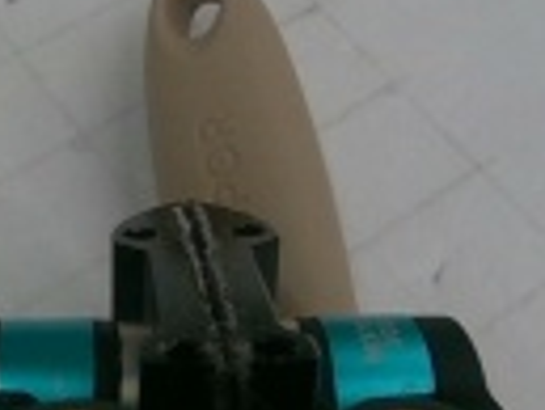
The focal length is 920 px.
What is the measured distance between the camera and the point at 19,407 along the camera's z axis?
73 mm

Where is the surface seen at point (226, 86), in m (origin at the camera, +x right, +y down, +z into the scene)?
(-0.006, -0.014, 0.115)

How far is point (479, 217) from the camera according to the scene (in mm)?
147

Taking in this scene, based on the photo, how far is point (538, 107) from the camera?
16.0 centimetres

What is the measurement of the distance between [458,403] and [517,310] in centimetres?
6.5

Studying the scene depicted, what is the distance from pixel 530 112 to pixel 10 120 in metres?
0.083

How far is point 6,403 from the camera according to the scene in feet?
0.239

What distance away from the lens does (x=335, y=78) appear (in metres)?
0.156

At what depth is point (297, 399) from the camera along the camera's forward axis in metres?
0.074

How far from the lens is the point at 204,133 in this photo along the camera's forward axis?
0.112 meters

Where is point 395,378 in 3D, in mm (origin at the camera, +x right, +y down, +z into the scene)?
(10, 14, 78)

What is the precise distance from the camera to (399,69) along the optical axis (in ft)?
0.521

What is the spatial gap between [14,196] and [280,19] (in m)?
0.056

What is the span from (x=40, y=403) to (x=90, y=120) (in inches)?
3.16

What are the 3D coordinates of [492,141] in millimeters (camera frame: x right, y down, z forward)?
(33, -10, 155)

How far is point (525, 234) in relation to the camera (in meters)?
0.147
